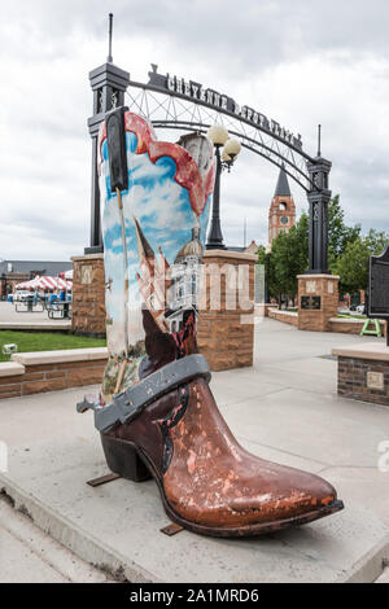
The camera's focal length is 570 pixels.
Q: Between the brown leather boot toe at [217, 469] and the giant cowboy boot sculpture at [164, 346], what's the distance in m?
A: 0.76
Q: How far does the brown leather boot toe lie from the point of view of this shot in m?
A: 3.06
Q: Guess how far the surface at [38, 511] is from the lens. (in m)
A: 3.28
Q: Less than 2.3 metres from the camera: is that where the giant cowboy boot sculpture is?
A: No
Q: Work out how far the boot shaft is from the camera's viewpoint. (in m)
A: 3.37
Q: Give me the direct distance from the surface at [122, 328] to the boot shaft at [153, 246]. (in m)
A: 0.53
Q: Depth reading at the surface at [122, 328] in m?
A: 3.47
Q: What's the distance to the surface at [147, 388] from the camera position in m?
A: 3.28
